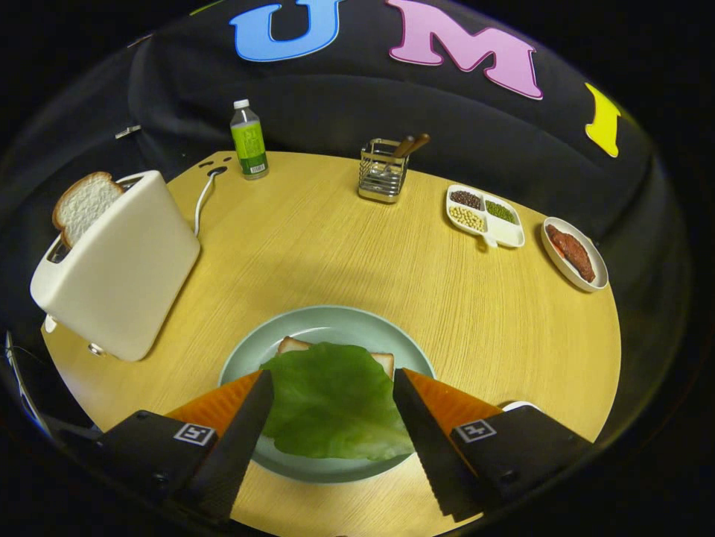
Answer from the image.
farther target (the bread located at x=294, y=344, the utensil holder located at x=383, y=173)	the utensil holder
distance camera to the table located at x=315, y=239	35.2 cm
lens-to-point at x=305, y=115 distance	50.3 cm
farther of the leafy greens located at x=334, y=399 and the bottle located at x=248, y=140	the bottle
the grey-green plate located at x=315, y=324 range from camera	24.4 cm
